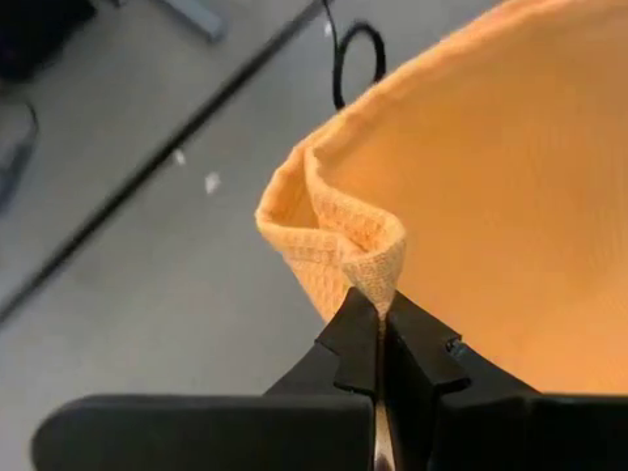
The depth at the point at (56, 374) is 1.4 metres.
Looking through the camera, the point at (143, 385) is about 1.3 metres away.
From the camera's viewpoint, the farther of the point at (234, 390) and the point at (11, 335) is the point at (11, 335).
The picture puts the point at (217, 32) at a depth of 1.7 metres.
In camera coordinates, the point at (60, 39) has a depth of 1.9 metres.
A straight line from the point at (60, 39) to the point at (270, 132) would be 1.1 metres long.
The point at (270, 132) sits 1.5 metres from the camera.
